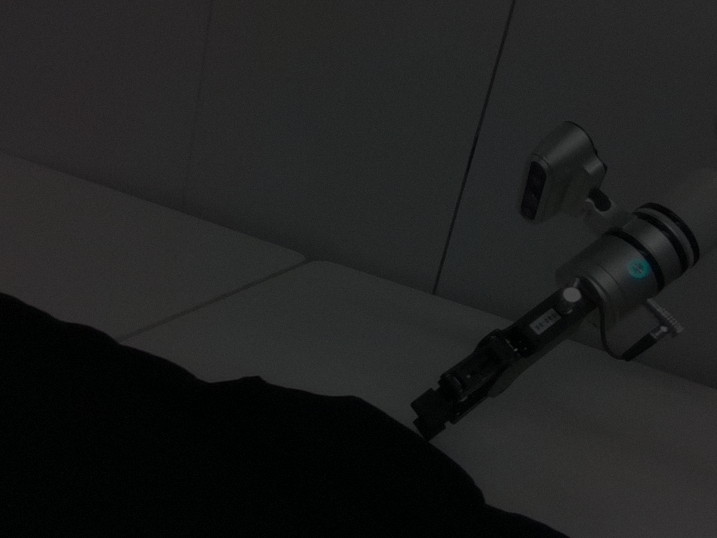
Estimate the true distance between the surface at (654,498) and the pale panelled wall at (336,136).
roughly 57.4 cm

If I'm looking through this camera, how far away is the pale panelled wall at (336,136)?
roughly 89.3 cm

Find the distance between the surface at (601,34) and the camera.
roughly 77.7 cm

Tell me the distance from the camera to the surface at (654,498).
roughly 50.0 cm

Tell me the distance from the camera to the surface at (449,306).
roughly 83.2 cm

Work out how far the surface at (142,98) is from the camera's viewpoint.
roughly 95.8 cm

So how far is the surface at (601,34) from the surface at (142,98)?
roughly 60.0 cm

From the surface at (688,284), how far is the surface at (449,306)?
roughly 27.2 cm

